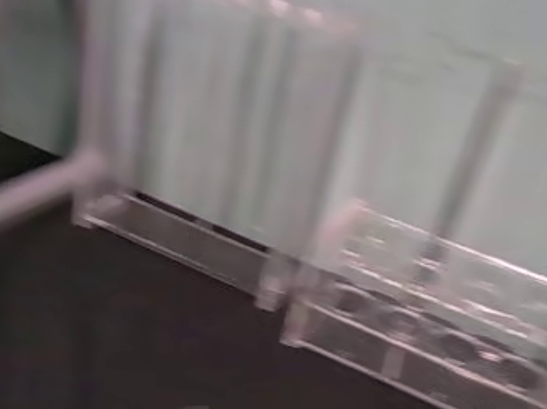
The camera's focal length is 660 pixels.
The point at [469, 10] and the point at [217, 70]: how much farther off is the second one?

8.6 cm

Please compute the straight-line distance between the point at [469, 10] and the point at [378, 80].

7.0 cm

What is the depth value of the point at [378, 80]?

41.7 cm

closer one? the point at [396, 358] / the point at [72, 234]

The point at [396, 358]

how far away is the point at [40, 270] from the camera in this shot

41.3 cm

Work out how far the point at [317, 378] is from the point at [72, 234].

20.1 cm

